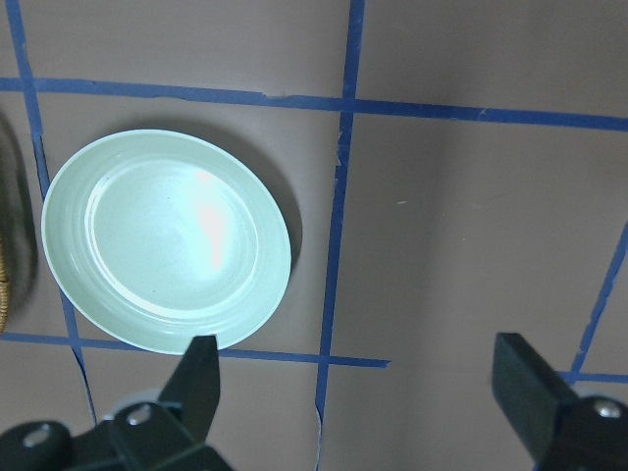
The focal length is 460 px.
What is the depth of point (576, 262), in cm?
38.6
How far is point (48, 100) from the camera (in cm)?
34.2
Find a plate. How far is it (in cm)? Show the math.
Pixel: (167, 242)
Edges: (51, 184), (280, 298)
Size in the image = sqrt((280 - 51)^2 + (298 - 184)^2) = 256 px
True size ≈ 19.4 cm
Depth = focal length * true size / size in the image = 460 * 19.4 / 256 = 34.9 cm
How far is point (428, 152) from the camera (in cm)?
35.1
